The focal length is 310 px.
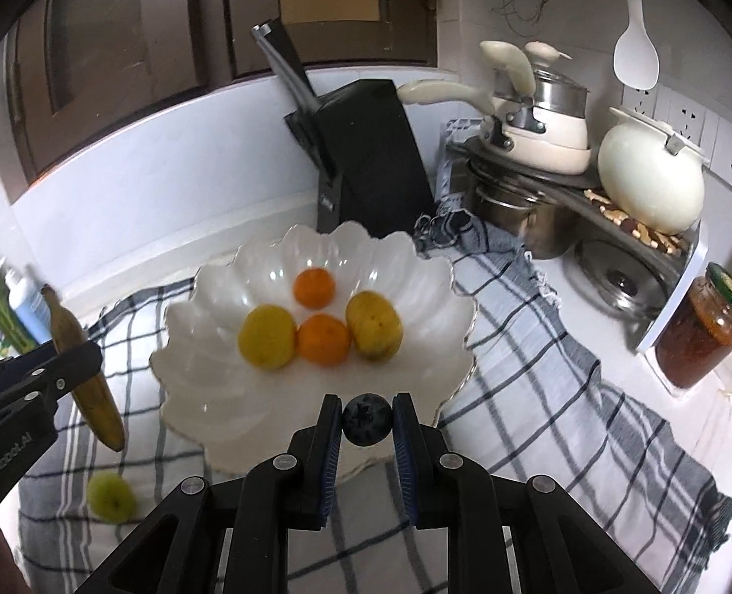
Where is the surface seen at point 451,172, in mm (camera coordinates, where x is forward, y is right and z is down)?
(467, 139, -207)

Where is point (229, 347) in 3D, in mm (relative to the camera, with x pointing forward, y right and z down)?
(294, -142, 51)

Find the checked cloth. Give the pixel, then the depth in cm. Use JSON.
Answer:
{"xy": [562, 403], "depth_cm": 23.6}

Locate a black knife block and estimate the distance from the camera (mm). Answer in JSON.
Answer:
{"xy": [372, 159], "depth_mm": 348}

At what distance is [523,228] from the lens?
381mm

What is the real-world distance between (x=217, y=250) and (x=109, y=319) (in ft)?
0.670

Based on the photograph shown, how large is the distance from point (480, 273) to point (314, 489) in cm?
36.2

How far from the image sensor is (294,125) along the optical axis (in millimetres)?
321

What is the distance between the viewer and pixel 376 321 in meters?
0.275

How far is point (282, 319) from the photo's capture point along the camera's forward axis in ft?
0.869

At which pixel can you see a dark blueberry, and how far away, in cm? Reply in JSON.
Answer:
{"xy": [367, 419], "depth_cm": 11.2}

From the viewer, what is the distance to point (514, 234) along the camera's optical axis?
39.1cm

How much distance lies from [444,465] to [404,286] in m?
0.256

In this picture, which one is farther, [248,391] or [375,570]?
[248,391]

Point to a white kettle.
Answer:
(649, 179)

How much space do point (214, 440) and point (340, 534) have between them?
0.115 metres

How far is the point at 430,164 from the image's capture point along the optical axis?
0.462 metres

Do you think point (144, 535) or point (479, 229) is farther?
point (479, 229)

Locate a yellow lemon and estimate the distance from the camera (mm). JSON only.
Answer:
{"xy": [267, 336], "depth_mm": 254}

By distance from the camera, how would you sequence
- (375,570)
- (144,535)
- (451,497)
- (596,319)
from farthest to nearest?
(596,319)
(375,570)
(451,497)
(144,535)

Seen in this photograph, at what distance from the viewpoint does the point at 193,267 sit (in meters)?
0.434

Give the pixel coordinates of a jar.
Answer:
[699, 336]

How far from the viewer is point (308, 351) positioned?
0.263m
